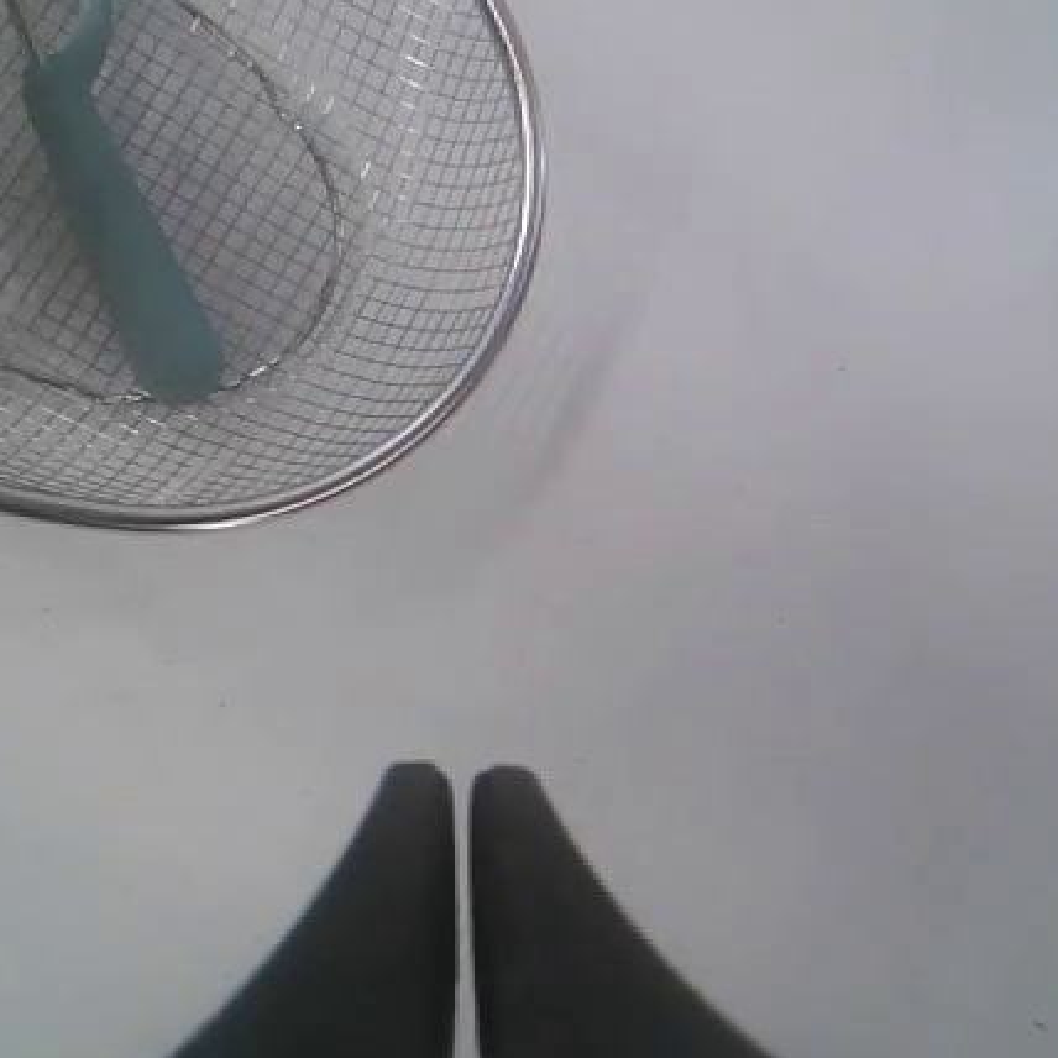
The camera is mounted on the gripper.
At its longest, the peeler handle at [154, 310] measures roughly 104 mm.
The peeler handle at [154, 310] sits 326 mm from the camera.
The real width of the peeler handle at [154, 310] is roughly 21 mm.
